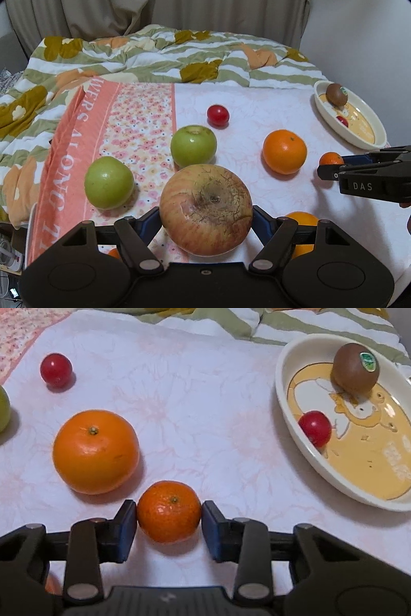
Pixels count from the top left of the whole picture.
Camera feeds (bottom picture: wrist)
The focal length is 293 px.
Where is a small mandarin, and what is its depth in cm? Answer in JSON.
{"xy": [169, 511], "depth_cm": 13.4}
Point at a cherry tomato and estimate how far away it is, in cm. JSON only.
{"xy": [315, 427], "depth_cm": 20.1}
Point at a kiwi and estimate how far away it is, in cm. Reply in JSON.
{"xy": [355, 373], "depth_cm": 23.3}
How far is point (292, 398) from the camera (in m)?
0.248
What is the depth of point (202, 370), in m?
0.270
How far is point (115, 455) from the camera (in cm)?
17.6
